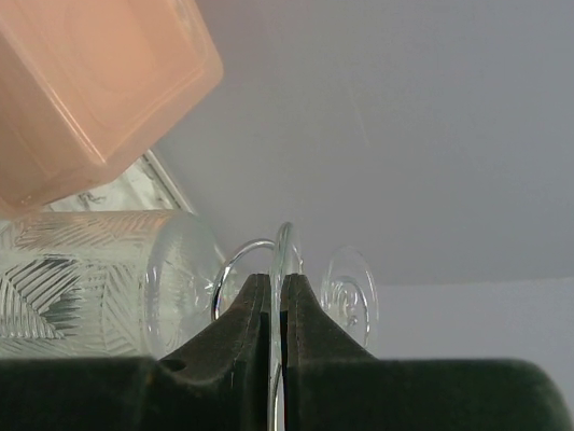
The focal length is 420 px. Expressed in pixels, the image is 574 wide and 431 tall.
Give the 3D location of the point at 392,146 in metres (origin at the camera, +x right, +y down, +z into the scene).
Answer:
(0.122, -0.080, 0.486)

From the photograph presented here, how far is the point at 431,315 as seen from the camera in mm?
591

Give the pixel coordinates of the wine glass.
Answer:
(80,295)

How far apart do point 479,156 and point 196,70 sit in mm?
313

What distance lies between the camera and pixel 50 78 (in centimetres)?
24.0

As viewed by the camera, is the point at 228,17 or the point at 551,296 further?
the point at 551,296

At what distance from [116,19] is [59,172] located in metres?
0.108

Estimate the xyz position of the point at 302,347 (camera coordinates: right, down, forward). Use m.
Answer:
(0.003, 0.026, 0.081)

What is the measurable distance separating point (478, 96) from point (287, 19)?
8.09 inches

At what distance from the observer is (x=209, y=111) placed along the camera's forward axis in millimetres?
526

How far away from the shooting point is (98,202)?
0.511 metres

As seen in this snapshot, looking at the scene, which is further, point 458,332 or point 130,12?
point 458,332

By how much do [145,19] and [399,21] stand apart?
0.226 m

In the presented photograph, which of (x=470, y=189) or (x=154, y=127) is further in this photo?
(x=470, y=189)

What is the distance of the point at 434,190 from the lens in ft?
1.676

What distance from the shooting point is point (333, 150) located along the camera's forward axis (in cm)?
51.3

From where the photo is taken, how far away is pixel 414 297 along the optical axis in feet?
2.040

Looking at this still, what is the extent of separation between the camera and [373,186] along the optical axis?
1.752 feet
